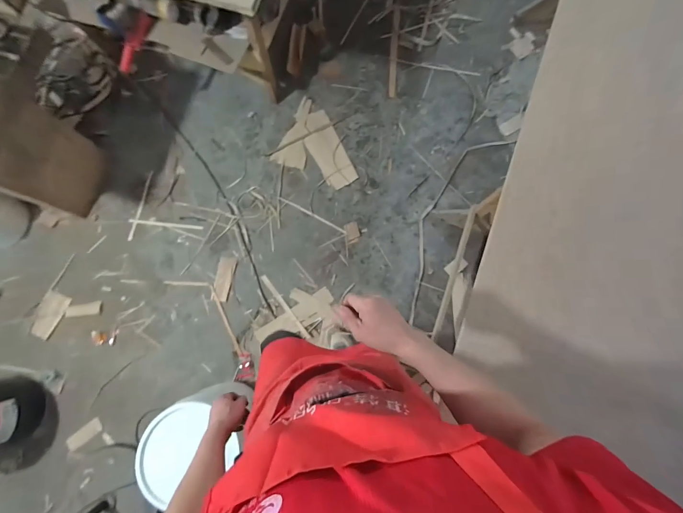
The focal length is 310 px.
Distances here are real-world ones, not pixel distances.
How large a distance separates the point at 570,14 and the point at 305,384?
4.011 ft

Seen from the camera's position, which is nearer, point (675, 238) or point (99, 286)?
point (675, 238)

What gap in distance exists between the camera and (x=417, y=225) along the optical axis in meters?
1.58

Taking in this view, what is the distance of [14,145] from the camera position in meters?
1.21

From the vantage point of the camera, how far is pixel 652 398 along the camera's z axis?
2.652ft

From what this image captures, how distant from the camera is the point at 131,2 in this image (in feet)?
4.14

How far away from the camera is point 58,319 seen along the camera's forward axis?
5.362ft

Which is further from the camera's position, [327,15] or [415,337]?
[327,15]

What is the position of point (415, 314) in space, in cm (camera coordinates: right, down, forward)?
(36.1, 28.2, 151.0)

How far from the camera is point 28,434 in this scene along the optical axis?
1.54 meters

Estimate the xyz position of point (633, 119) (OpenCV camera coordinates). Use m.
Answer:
(0.744, -0.349, 0.793)

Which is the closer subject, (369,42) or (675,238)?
(675,238)

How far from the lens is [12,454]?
60.59 inches

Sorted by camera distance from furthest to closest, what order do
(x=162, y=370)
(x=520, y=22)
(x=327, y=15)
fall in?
(x=327, y=15)
(x=520, y=22)
(x=162, y=370)

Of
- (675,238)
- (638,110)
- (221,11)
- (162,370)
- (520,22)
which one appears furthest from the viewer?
(520,22)

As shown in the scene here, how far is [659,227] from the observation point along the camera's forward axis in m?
0.74

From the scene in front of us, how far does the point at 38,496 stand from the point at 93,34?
2.38m

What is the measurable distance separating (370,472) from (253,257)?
140.8 centimetres

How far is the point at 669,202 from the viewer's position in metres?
0.71

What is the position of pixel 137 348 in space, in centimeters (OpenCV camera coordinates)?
(-102.7, 46.2, 156.9)

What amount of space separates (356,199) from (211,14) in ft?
3.18

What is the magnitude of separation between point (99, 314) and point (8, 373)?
554 millimetres

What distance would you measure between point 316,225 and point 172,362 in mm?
996
